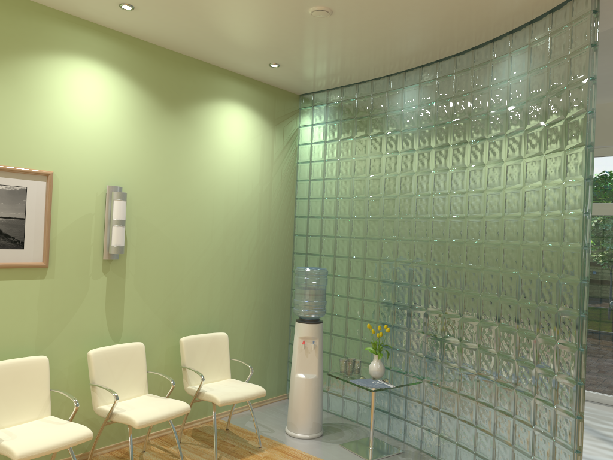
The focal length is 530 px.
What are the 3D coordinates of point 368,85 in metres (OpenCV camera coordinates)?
(0.61, -1.42, 5.23)

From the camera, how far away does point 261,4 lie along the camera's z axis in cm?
360

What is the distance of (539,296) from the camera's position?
3482 millimetres

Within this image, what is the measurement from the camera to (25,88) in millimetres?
3693

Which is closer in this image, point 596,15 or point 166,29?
point 596,15

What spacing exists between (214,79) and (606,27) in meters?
3.22

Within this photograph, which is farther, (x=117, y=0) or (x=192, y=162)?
(x=192, y=162)

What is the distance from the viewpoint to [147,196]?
4456mm

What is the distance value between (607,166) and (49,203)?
19.5 ft

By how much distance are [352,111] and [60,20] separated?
2.74 m

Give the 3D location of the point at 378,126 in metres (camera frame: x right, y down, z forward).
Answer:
(0.70, -1.00, 5.12)

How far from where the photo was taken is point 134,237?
4.38 meters

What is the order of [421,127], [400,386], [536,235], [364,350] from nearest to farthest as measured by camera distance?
[536,235] < [400,386] < [421,127] < [364,350]

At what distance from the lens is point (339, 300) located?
212 inches

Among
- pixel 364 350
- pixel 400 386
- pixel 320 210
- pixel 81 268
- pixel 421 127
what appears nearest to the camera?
pixel 81 268

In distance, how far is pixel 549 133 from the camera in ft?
11.4

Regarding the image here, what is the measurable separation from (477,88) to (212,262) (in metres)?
2.77

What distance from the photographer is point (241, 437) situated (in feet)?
15.3

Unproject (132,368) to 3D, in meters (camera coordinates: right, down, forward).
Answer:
(-1.37, 1.09, 4.18)

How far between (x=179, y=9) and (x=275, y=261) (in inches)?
108

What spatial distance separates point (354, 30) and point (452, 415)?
3101 mm

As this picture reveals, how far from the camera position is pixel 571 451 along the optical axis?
10.3 ft

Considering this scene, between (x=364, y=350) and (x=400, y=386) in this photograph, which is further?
(x=364, y=350)
